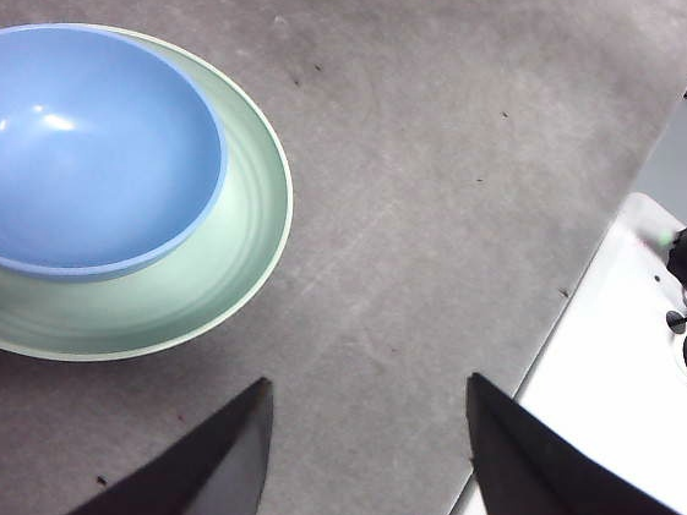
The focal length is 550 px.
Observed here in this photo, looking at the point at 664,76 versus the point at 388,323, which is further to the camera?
the point at 664,76

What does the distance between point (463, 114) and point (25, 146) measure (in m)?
0.312

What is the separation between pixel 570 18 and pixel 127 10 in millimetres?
429

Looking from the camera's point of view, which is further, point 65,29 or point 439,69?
point 439,69

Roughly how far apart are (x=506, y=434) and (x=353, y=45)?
0.399 m

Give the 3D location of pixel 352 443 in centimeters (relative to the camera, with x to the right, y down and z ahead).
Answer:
(0.5, 10.4, 31.1)

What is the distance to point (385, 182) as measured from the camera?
0.394 meters

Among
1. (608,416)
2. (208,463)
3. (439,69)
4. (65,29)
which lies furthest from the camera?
(439,69)

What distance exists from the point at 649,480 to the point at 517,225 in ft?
0.648

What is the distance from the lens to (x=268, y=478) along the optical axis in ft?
0.949

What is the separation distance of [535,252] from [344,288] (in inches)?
6.40

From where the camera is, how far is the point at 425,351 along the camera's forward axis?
350 mm

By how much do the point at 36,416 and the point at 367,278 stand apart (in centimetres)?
19.3

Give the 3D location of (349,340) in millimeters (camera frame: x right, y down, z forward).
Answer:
(4, 50, 336)

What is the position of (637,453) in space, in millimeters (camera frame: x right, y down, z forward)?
(201, 134, 372)

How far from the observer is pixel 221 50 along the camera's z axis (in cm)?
39.0

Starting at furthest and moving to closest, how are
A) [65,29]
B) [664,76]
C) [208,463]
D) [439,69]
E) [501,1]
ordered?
[664,76] > [501,1] > [439,69] > [65,29] > [208,463]

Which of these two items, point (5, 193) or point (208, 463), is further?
point (5, 193)

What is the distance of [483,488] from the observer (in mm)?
108

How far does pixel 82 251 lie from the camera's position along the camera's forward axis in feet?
0.923

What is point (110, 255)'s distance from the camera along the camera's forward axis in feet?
0.929

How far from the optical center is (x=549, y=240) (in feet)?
1.403

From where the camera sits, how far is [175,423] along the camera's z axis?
286 millimetres
